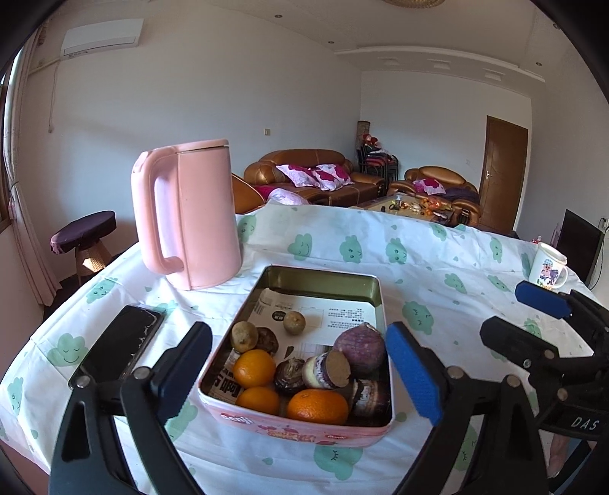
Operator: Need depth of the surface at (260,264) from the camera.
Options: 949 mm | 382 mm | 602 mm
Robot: 382 mm
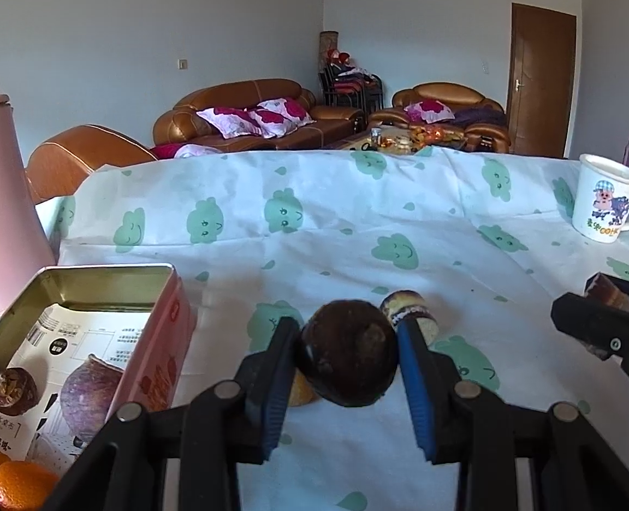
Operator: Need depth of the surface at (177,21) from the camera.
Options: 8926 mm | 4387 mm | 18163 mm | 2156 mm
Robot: 2156 mm
